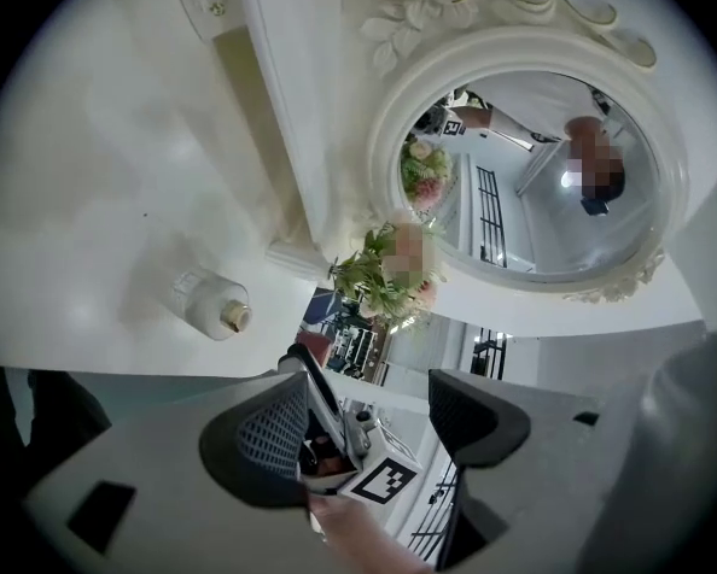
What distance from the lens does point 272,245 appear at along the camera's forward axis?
0.317 meters

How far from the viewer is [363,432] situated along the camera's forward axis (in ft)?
0.563

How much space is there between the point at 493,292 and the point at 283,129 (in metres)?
0.600

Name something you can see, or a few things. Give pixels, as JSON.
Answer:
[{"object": "bottle", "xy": [210, 302]}]

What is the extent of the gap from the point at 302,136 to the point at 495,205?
6.525 m

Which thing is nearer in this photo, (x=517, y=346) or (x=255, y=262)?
(x=255, y=262)

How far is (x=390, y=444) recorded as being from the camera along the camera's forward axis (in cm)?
15.3

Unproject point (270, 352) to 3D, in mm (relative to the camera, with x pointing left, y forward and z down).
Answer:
(241, 461, 181)

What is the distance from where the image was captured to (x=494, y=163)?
15.284ft

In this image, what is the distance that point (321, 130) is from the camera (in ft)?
0.607

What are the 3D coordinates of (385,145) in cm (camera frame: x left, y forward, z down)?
(-3.6, 21.4, -19.9)

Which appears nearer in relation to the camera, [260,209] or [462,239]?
[260,209]

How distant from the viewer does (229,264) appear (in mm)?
238

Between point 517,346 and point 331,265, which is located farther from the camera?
point 517,346

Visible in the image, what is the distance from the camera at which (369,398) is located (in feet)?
7.888

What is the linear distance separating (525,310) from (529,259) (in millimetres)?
5529

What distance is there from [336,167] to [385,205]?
111 millimetres

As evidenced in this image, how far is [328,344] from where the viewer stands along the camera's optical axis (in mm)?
2876
